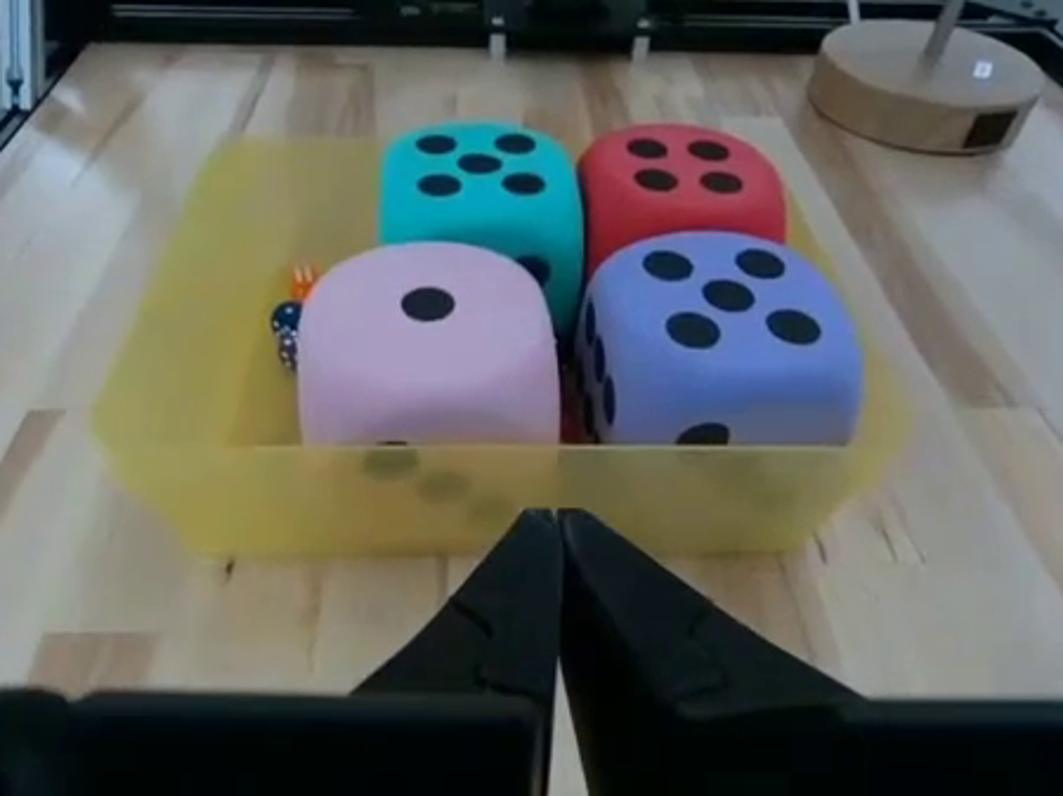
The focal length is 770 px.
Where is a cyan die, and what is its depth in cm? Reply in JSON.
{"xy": [478, 175], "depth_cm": 30.0}
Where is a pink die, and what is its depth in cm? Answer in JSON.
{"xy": [426, 341], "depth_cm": 23.2}
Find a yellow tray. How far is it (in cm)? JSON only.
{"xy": [258, 494], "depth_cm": 24.2}
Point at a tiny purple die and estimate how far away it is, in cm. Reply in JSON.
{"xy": [721, 355], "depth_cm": 23.2}
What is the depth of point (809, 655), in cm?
25.4
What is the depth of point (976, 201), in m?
0.451
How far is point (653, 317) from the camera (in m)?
0.243
